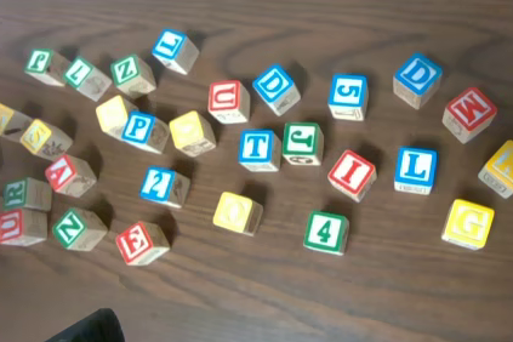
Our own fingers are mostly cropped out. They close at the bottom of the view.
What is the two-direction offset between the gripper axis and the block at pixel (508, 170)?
right 15.2 cm, down 4.2 cm

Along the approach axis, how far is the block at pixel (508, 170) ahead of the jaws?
about 20.9 cm

